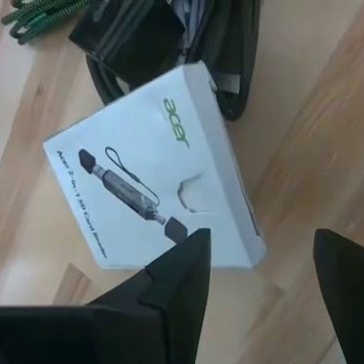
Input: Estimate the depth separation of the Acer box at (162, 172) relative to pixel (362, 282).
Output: Approx. 0.076 m
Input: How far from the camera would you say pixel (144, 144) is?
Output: Approx. 0.147 m
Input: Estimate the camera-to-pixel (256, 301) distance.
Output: Approx. 0.180 m
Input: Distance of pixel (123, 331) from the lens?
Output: Approx. 0.043 m
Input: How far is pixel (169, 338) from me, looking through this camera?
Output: Approx. 0.062 m
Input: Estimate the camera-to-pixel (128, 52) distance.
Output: Approx. 0.148 m
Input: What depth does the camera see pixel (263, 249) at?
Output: Approx. 0.136 m
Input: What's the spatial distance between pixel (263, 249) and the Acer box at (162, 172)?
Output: Approx. 0.055 m
